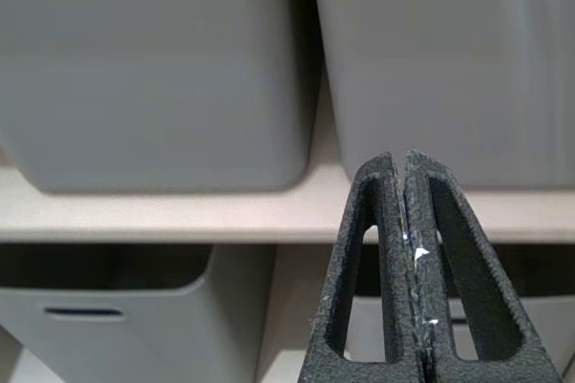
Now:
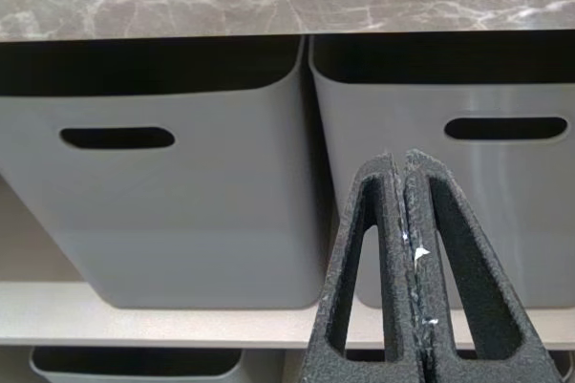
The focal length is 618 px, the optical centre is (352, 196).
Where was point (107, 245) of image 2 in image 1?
[21, 87]
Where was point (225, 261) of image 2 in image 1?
[176, 111]
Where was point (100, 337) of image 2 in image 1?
[25, 228]
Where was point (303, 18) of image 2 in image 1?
out of view
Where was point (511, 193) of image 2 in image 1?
out of view
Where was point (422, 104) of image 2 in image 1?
out of view
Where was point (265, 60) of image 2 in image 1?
out of view
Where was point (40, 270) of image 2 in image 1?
out of view
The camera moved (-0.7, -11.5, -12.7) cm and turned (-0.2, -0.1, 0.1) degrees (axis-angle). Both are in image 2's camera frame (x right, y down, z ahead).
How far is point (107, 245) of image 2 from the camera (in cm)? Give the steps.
Same point in image 1: (21, 87)
Lens distortion: small
Corrected for the turn = (21, 87) rotated by (0.2, 0.1, -0.1) degrees = (22, 85)
Disparity in y = 85 - 245 = -160 px
Pixels from centre = 85 - 196 = -111 px
Depth = (focal length * move down - pixels from centre * move ahead) / disparity = (618 * (-11.5) - (-111) * (-12.7)) / (-160) = (-7107 - 1409.7) / (-160) = -8516.7 / (-160) = 53.2 cm
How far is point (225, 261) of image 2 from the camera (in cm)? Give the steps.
Same point in image 1: (176, 111)
Lens distortion: small
Corrected for the turn = (176, 111) rotated by (0.2, 0.1, -0.1) degrees = (177, 109)
Disparity in y = 109 - 261 = -152 px
Pixels from centre = 109 - 196 = -87 px
Depth = (focal length * move down - pixels from centre * move ahead) / disparity = (618 * (-11.5) - (-87) * (-12.7)) / (-152) = (-7107 - 1104.9) / (-152) = -8211.9 / (-152) = 54.0 cm
